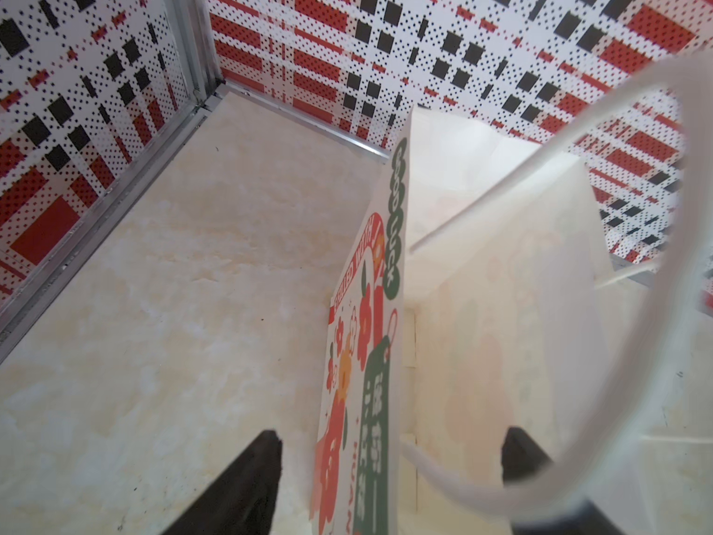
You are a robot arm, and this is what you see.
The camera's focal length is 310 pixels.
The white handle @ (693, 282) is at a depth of 0.045 meters.
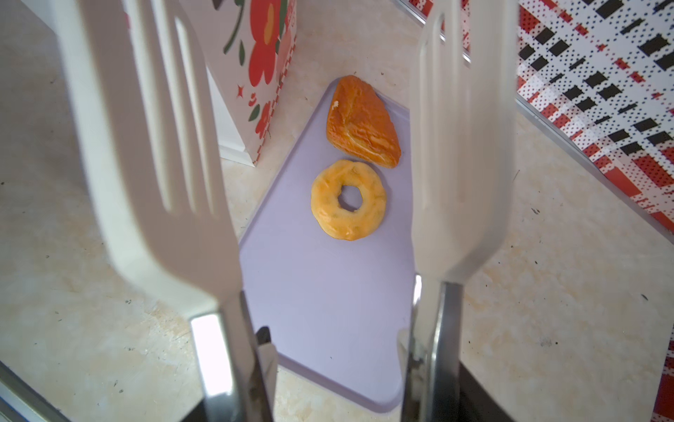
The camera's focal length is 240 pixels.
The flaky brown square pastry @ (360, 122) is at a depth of 0.321 meters.
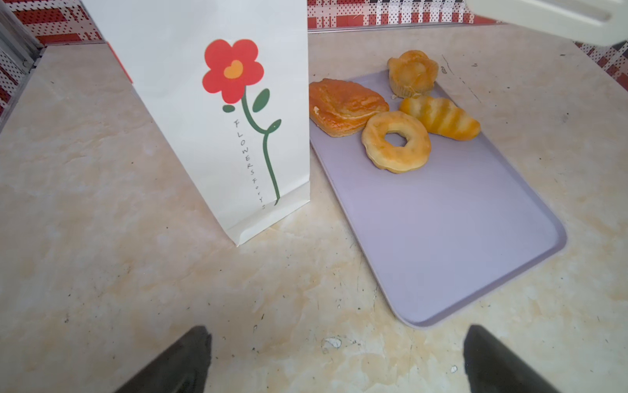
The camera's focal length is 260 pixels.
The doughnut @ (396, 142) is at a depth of 0.399 meters.
